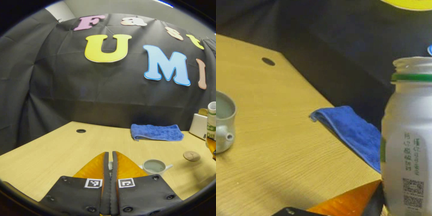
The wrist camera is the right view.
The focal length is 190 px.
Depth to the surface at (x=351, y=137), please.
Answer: About 0.402 m.
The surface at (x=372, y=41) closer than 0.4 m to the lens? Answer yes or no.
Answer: No.
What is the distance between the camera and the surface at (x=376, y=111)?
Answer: About 0.555 m.
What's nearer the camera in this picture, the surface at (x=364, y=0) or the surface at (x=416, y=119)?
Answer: The surface at (x=416, y=119).
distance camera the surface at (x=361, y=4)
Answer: About 0.594 m.
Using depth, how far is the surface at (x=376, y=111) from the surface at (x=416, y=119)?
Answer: About 0.483 m.
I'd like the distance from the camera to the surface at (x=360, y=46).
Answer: About 0.592 m.
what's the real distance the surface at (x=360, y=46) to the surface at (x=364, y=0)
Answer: About 0.216 m.
